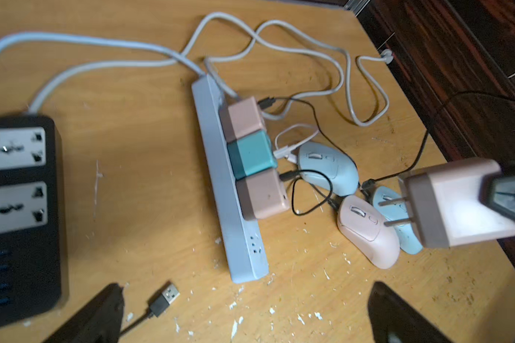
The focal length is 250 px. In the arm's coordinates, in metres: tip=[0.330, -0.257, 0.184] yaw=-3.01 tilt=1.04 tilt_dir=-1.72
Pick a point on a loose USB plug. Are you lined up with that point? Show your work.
Loose USB plug: pixel (165, 296)
Where the gripper would land if lowered straight down: (164, 298)
Offset right in the image ≈ 0.001 m
Offset up in the image ≈ 0.001 m
Image right, in the arm's axes = (cos(yaw), sin(yaw)) = (cos(-3.01), sin(-3.01)) = (-0.991, -0.131)
Image up, in the arm's axes = (-sin(yaw), cos(yaw)) = (0.131, -0.991)
Move = offset right × image right + offset up × image up = 0.001 × (-0.991, -0.131) + 0.001 × (0.131, -0.991) = (-0.001, -0.001) m
New position = tip + move = (0.330, -0.257) + (-0.001, -0.001) = (0.329, -0.258) m
Length of the move = √((-0.001)² + (-0.001)²) = 0.001 m
Lined up (within 0.02 m)? 0.001 < 0.02, so yes
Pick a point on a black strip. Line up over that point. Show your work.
Black strip: pixel (20, 217)
Where the gripper would land if lowered straight down: (164, 298)
Offset right in the image ≈ -0.120 m
Offset up in the image ≈ 0.052 m
Image right, in the arm's axes = (cos(yaw), sin(yaw)) = (cos(-3.01), sin(-3.01)) = (-0.991, -0.131)
Image up, in the arm's axes = (-sin(yaw), cos(yaw)) = (0.131, -0.991)
Move = offset right × image right + offset up × image up = -0.120 × (-0.991, -0.131) + 0.052 × (0.131, -0.991) = (0.126, -0.036) m
New position = tip + move = (0.330, -0.257) + (0.126, -0.036) = (0.456, -0.293) m
Length of the move = √(0.126² + (-0.036)²) = 0.131 m
Already lined up (within 0.02 m)? 0.131 ≥ 0.02, so no
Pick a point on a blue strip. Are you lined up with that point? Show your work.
Blue strip: pixel (245, 255)
Where the gripper would land if lowered straight down: (164, 298)
Offset right in the image ≈ 0.064 m
Offset up in the image ≈ 0.033 m
Image right, in the arm's axes = (cos(yaw), sin(yaw)) = (cos(-3.01), sin(-3.01)) = (-0.991, -0.131)
Image up, in the arm's axes = (-sin(yaw), cos(yaw)) = (0.131, -0.991)
Move = offset right × image right + offset up × image up = 0.064 × (-0.991, -0.131) + 0.033 × (0.131, -0.991) = (-0.059, -0.041) m
New position = tip + move = (0.330, -0.257) + (-0.059, -0.041) = (0.271, -0.298) m
Length of the move = √((-0.059)² + (-0.041)²) = 0.072 m
Lined up (within 0.02 m)? 0.072 ≥ 0.02, so no
